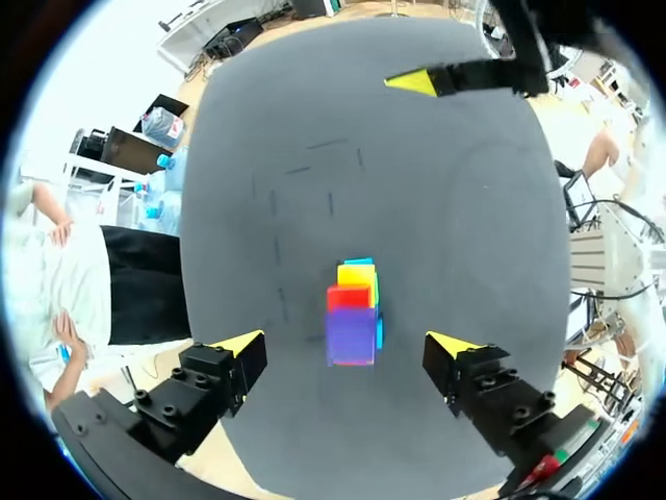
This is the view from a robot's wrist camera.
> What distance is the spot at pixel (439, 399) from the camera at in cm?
24.9
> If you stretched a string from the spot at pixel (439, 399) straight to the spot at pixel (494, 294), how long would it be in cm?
17.2
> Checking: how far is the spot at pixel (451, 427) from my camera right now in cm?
24.2
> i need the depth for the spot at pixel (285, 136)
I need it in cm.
29.5
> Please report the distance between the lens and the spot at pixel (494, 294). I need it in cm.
24.0
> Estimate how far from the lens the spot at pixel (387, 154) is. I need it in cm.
26.7
